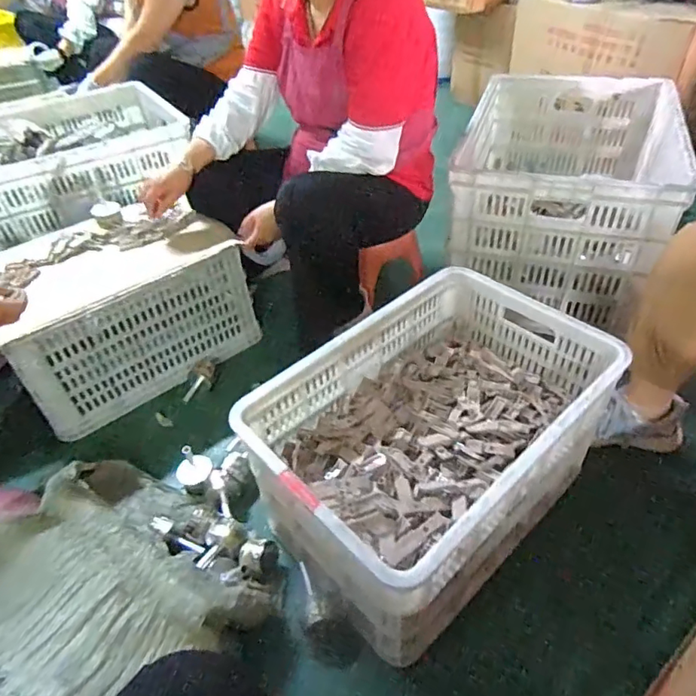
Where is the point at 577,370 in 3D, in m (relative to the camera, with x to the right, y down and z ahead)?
(0.399, 0.040, 0.891)

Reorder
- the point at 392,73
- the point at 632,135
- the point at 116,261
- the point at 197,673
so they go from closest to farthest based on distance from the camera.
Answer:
the point at 197,673, the point at 392,73, the point at 116,261, the point at 632,135

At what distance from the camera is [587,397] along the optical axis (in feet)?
2.395

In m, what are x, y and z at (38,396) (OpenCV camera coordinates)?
(-0.623, 0.098, 1.031)

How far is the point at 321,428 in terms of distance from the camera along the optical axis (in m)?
0.877

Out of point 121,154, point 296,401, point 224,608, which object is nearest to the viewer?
point 224,608

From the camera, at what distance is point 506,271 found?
1217mm

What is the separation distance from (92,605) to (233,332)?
0.672 metres

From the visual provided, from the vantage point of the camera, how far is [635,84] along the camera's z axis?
4.745ft

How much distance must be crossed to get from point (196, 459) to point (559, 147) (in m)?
1.428

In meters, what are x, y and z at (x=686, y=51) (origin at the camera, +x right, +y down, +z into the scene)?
(1.029, -0.901, 1.558)

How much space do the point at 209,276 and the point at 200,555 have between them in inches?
23.40

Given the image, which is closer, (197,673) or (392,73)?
(197,673)

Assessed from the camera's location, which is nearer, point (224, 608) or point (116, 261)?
point (224, 608)

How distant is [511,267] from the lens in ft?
3.965

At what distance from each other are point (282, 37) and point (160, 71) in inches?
39.93

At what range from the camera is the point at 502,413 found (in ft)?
2.984

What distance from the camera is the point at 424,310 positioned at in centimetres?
97.5

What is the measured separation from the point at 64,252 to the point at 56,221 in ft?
1.027

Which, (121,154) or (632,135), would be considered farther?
(632,135)

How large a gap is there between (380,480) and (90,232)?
91.1 cm

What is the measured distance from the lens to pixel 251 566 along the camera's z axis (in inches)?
32.54

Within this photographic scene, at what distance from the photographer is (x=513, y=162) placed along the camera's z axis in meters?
1.676
